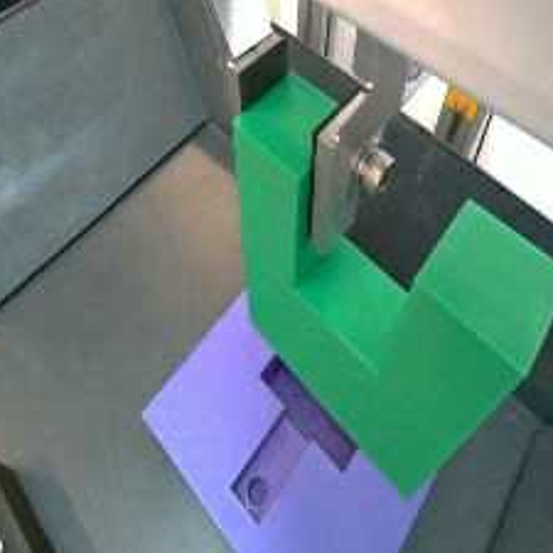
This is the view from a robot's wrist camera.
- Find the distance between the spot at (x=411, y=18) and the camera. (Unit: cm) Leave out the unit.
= 6.9
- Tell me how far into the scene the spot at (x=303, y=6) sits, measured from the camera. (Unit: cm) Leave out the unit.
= 53.7
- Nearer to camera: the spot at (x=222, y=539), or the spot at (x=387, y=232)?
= spot at (x=222, y=539)
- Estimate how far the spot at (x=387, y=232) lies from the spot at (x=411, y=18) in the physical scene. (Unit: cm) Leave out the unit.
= 41.5
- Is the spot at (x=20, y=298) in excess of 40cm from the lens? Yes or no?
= Yes
